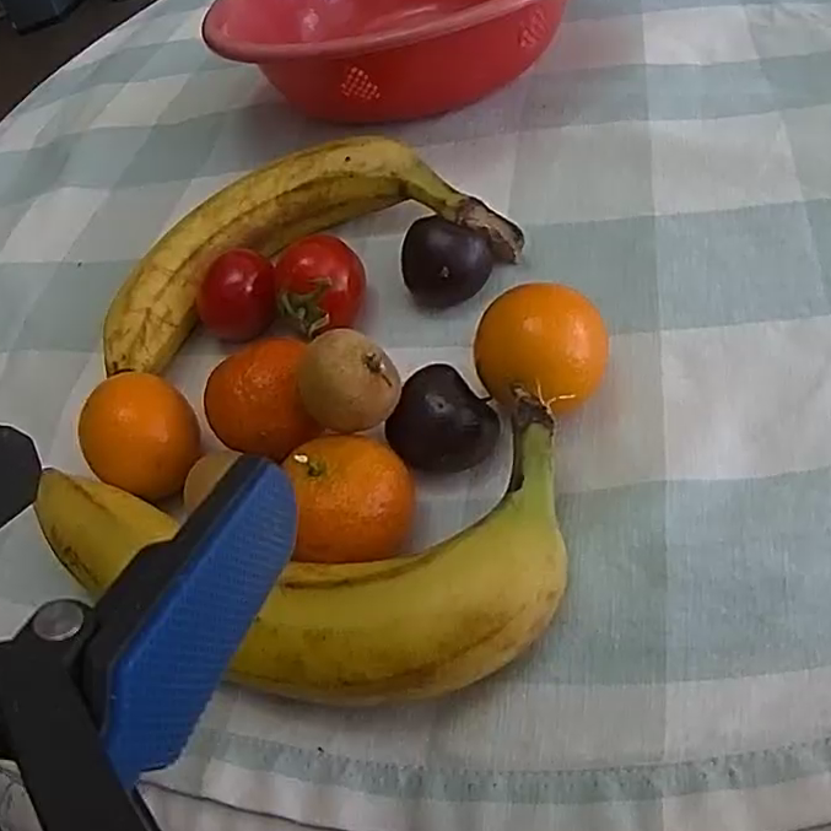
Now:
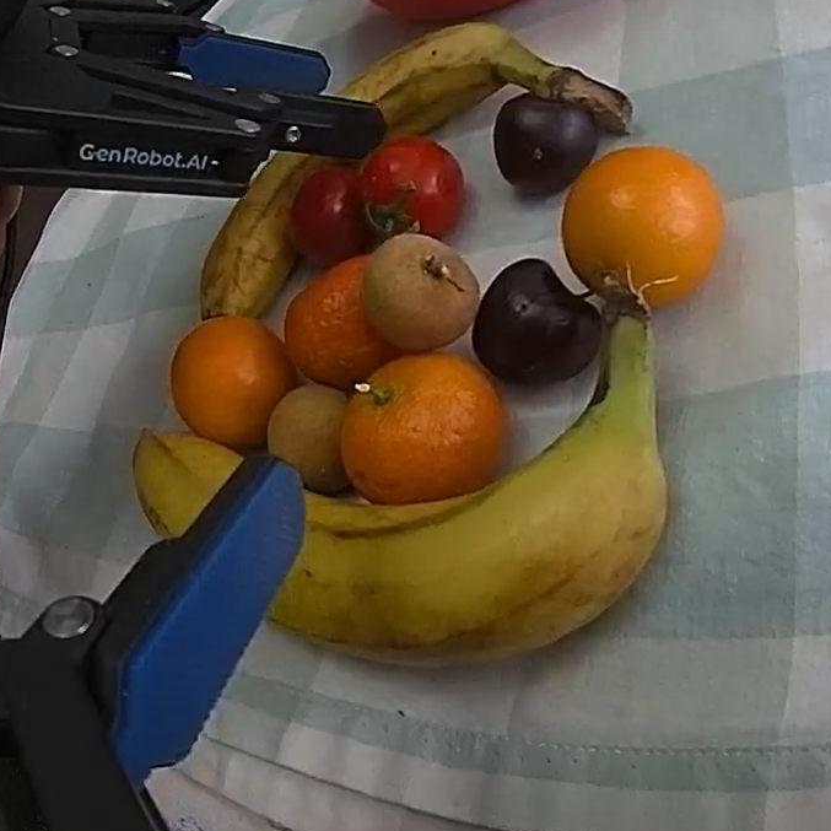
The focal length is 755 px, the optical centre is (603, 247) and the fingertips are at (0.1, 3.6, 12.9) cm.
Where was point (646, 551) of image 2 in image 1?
[550, 613]
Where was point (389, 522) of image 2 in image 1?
[335, 576]
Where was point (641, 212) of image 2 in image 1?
[550, 339]
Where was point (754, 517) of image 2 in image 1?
[632, 590]
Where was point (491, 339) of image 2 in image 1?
[407, 430]
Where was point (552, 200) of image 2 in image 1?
[450, 313]
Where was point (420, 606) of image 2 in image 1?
[370, 648]
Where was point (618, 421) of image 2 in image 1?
[532, 507]
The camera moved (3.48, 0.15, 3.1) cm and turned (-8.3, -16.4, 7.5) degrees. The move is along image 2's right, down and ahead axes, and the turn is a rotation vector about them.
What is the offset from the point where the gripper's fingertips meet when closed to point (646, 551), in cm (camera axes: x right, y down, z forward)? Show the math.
In image 1: (550, 613)
Lens distortion: large, but it has little effect on this depth
Without the rotation = (550, 613) rotated by (8.3, 16.4, -7.5) degrees = (806, 484)
Parallax in x = 806 - 646 = 160 px
Pixels from centre = 806 - 603 = 203 px
Depth = (focal length * move right - pixels from centre * move ahead) / parallax = (755 * 3.48 - 203 * 3.1) / 160 = (2627.4 - 629.3) / 160 = 1998.1 / 160 = 12.5 cm
Right of the camera ~ 0.8 cm
Down from the camera ~ 5.4 cm
From the fingertips = (right, down, depth) - fingertips = (0.8, 5.4, 12.5) - (0.1, 3.6, 12.9) = (0.7, 1.8, -0.4) cm
Between the fingers? maybe
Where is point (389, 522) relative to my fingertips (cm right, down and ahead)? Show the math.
In image 1: (335, 576)
Lens distortion: large, but it has little effect on this depth
Without the rotation = (335, 576) rotated by (8.3, 16.4, -7.5) degrees = (602, 455)
Parallax in x = 602 - 389 = 213 px
Pixels from centre = 602 - 603 = -1 px
Depth = (focal length * move right - pixels from centre * move ahead) / parallax = (755 * 3.48 - (-1) * 3.1) / 213 = (2627.4 - (-3.1)) / 213 = 2630.5 / 213 = 12.3 cm
Right of the camera ~ -3.8 cm
Down from the camera ~ 4.8 cm
From the fingertips = (right, down, depth) - fingertips = (-3.8, 4.8, 12.3) - (0.1, 3.6, 12.9) = (-3.9, 1.2, -0.6) cm
Between the fingers? maybe
